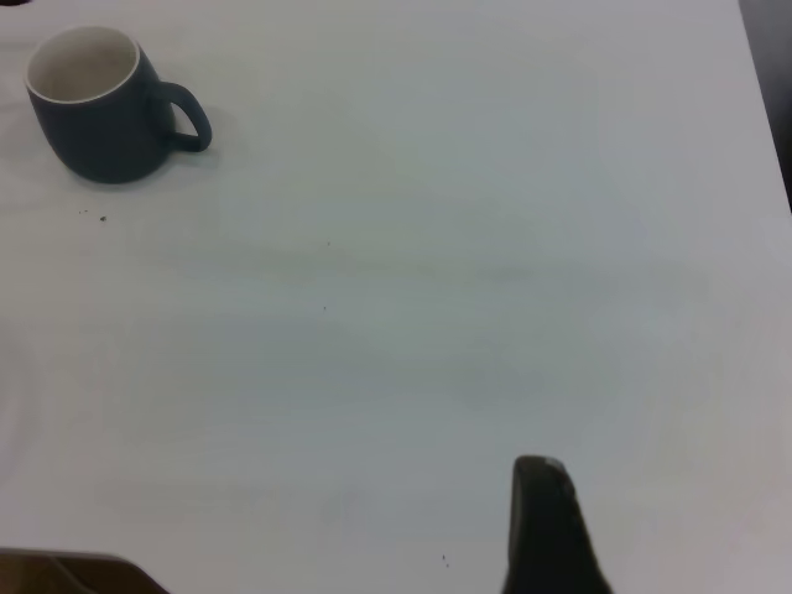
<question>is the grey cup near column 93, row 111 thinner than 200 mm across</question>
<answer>yes</answer>
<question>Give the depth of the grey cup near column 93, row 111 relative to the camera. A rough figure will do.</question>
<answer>521 mm</answer>
